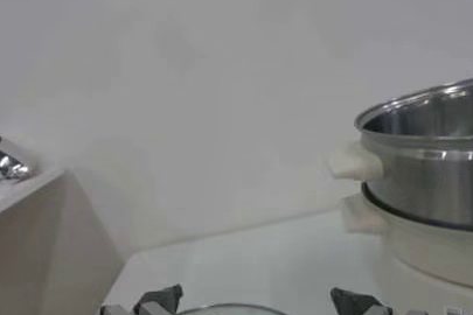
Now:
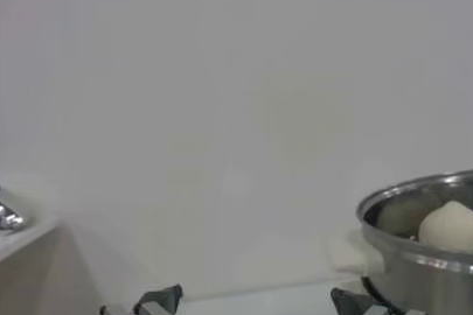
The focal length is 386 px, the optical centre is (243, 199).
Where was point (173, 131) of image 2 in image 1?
[168, 68]
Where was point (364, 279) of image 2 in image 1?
[364, 185]
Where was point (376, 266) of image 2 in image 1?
[375, 169]
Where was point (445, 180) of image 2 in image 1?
[446, 90]
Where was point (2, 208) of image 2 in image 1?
[7, 158]
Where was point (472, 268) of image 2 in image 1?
[470, 154]
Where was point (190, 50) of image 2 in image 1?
out of view
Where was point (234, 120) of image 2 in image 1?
[229, 53]
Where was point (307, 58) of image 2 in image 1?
out of view
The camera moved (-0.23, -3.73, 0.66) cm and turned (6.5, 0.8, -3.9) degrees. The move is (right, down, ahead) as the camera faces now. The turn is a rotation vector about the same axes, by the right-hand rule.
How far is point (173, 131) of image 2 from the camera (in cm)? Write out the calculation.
In image 1: (168, 68)
Lens distortion: small
Corrected for the turn = (168, 68) rotated by (-6.5, -0.8, 3.9) degrees = (172, 110)
Parallax in y = 110 - 131 = -21 px
Pixels from centre = 110 - 199 = -89 px
Depth = (focal length * move down - pixels from centre * move ahead) / parallax = (386 * (-3.73) - (-89) * 0.66) / (-21) = (-1439.78 - (-58.74)) / (-21) = -1381.04 / (-21) = 65.8 cm
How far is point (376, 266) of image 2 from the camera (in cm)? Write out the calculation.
In image 1: (375, 169)
Lens distortion: small
Corrected for the turn = (375, 169) rotated by (-6.5, -0.8, 3.9) degrees = (369, 222)
Parallax in y = 222 - 266 = -44 px
Pixels from centre = 222 - 199 = 23 px
Depth = (focal length * move down - pixels from centre * move ahead) / parallax = (386 * (-3.73) - 23 * 0.66) / (-44) = (-1439.78 - 15.18) / (-44) = -1454.96 / (-44) = 33.1 cm
